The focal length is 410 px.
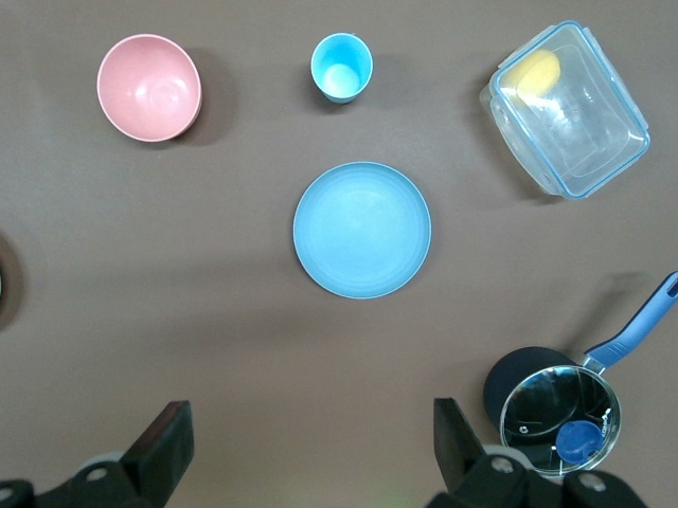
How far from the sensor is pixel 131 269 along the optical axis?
24.19 inches

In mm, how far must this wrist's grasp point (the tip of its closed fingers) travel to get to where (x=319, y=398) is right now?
511

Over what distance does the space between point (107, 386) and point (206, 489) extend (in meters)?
0.23

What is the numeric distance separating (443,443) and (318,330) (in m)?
0.51

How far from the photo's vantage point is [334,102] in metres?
0.58

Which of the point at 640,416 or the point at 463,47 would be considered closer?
the point at 463,47

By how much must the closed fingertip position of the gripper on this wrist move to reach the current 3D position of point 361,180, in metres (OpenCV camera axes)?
(0.040, -0.169, 0.432)

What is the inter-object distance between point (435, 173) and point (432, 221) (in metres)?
0.07

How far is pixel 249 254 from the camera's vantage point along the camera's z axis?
613 mm

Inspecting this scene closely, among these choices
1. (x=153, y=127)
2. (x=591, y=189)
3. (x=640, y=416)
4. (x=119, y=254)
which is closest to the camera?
(x=591, y=189)

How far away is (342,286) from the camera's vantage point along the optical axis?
0.61 metres

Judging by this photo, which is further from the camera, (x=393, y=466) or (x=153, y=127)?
(x=393, y=466)

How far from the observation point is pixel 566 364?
0.57 meters

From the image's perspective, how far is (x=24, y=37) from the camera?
566mm

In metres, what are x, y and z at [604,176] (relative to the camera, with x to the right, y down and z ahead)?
(0.349, -0.106, 0.540)

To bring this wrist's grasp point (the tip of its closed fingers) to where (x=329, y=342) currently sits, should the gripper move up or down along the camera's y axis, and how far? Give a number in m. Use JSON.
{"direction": "down", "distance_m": 0.074}

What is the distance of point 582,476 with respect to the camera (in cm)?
9.8

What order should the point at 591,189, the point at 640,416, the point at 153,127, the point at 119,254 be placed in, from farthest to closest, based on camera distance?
the point at 640,416 > the point at 119,254 > the point at 153,127 > the point at 591,189

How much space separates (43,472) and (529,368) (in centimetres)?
77.8

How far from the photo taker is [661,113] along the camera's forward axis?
586 mm

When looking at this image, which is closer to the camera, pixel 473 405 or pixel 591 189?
pixel 591 189

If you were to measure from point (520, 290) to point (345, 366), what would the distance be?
29.3cm

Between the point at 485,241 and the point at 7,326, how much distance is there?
741mm

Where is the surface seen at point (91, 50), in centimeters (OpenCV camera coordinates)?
(-35.1, -28.9, 57.0)

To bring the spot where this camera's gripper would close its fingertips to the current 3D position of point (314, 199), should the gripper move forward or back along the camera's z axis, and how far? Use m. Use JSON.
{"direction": "forward", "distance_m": 0.433}

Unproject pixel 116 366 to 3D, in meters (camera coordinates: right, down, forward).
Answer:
(-0.353, 0.174, 0.637)

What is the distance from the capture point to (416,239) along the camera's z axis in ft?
1.99
